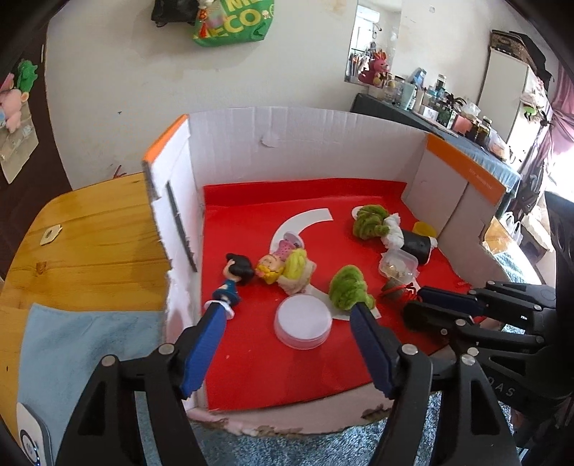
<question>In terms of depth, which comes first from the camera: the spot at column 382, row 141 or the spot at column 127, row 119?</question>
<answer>the spot at column 382, row 141</answer>
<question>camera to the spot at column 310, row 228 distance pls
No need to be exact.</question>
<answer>0.22 meters</answer>
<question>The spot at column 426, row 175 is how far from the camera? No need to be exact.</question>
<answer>0.23 meters</answer>
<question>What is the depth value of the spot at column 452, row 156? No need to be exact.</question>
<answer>0.18 meters</answer>
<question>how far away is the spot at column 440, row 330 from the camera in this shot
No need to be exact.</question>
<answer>0.11 meters</answer>
